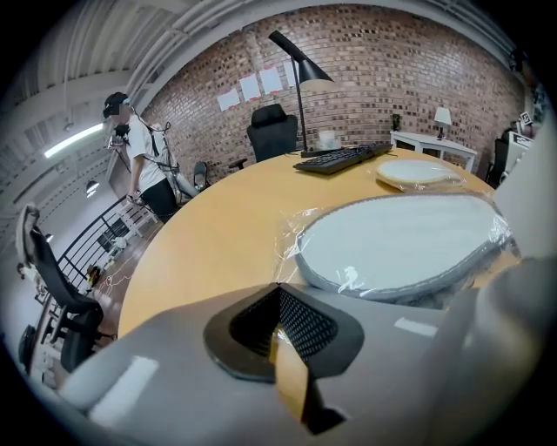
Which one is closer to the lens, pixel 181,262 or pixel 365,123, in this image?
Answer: pixel 181,262
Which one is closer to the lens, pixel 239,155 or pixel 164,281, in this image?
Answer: pixel 164,281
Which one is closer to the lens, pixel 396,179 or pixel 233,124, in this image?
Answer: pixel 396,179
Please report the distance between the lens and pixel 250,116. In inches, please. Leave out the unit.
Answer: 55.3
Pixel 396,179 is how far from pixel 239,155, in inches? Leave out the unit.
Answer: 79.1
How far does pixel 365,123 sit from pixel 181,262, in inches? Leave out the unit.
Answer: 74.7
